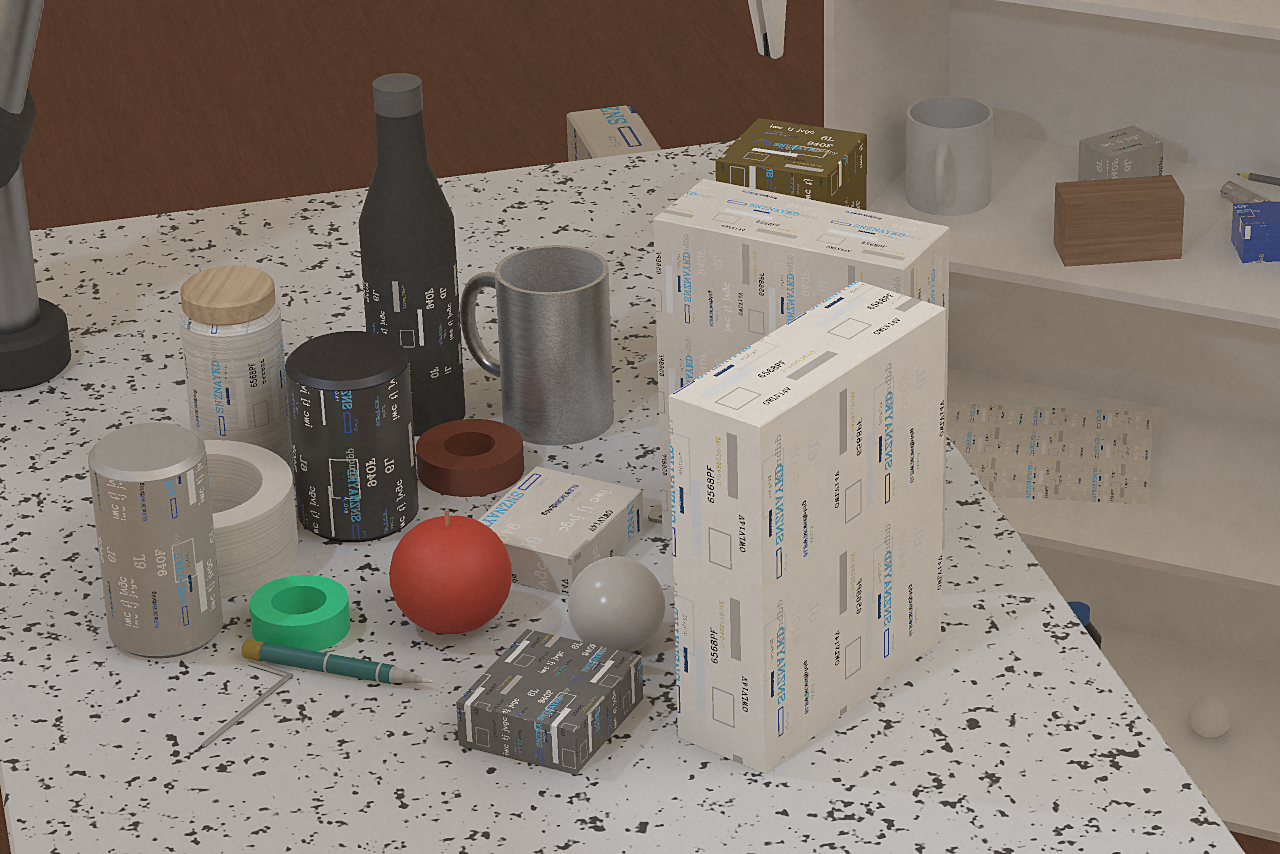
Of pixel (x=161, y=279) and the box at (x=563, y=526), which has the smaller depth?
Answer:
When pixel (x=161, y=279) and the box at (x=563, y=526) are compared by distance to the camera, the closer is the box at (x=563, y=526).
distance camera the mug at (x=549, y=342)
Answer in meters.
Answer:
As far as I can tell, the mug at (x=549, y=342) is 2.14 metres from the camera.
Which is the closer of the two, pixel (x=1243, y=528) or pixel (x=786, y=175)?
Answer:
For pixel (x=1243, y=528) versus pixel (x=786, y=175), closer to the camera is pixel (x=786, y=175).
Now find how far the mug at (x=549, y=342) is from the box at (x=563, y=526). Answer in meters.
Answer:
The mug at (x=549, y=342) lies at a distance from the box at (x=563, y=526) of about 0.16 metres.
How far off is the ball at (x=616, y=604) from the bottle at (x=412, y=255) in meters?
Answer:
The distance from the bottle at (x=412, y=255) to the ball at (x=616, y=604) is 0.32 metres.
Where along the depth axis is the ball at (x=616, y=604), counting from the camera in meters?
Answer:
Measured from the camera, the ball at (x=616, y=604) is 1.92 metres away.
